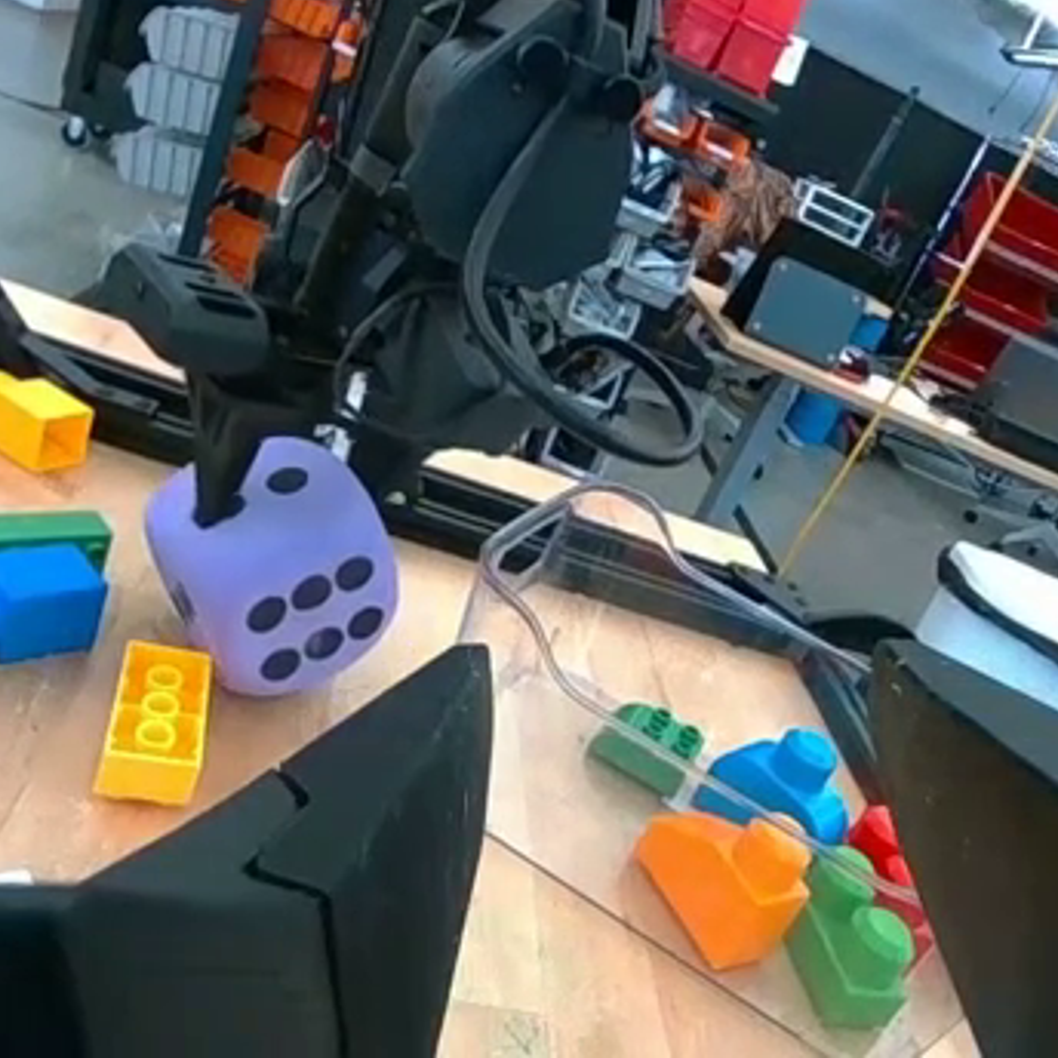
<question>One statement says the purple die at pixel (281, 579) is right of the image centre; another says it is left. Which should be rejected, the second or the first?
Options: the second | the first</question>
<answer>the first</answer>
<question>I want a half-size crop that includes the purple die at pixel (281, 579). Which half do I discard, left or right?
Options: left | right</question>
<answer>right</answer>
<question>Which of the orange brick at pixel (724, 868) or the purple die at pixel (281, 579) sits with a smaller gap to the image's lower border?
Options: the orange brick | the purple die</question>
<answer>the orange brick</answer>
